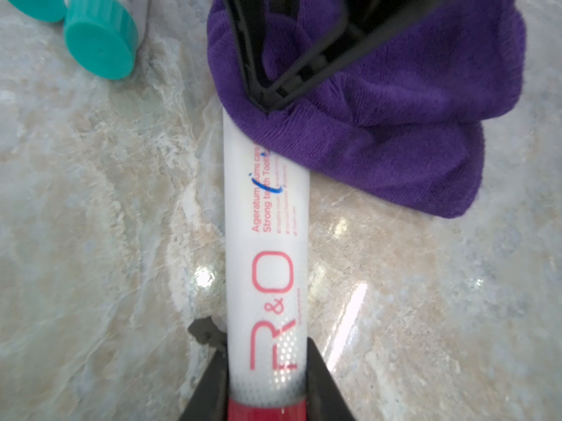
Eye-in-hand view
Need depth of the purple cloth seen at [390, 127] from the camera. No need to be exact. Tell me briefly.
Somewhere near 114 millimetres.
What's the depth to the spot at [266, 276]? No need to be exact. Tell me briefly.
Estimated at 82 millimetres.
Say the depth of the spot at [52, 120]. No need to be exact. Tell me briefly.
About 110 millimetres.
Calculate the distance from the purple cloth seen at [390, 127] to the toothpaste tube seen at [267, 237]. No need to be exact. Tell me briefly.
Roughly 78 millimetres.
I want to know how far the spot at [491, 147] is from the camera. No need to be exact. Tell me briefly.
That's 149 millimetres.
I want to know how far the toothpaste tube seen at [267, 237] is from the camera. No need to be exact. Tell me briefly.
Approximately 86 millimetres.
